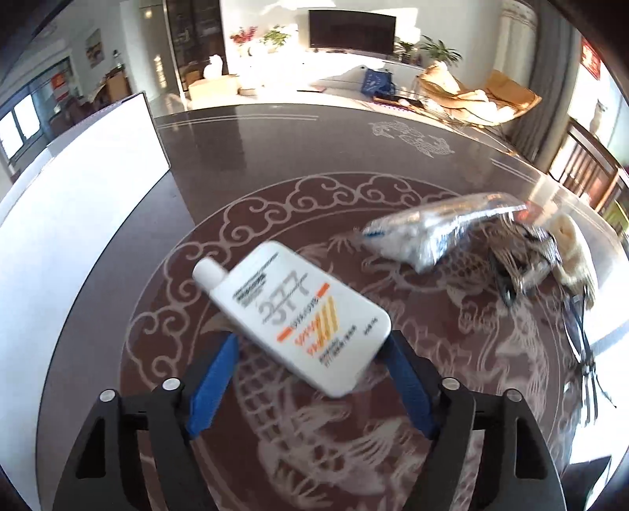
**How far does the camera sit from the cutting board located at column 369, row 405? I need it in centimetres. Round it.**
no cutting board visible

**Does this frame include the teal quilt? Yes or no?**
no

